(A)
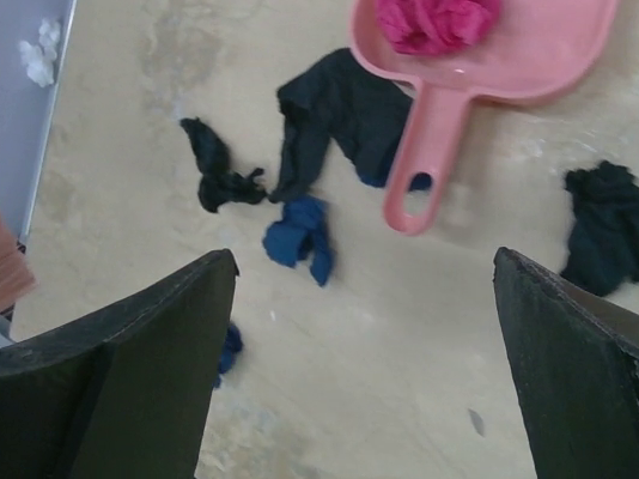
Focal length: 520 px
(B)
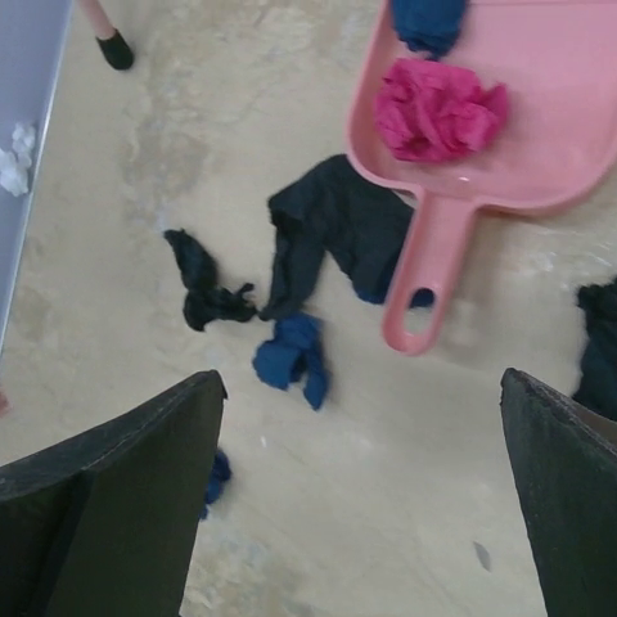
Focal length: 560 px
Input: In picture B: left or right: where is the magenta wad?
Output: Right.
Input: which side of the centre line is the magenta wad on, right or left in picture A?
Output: Right.
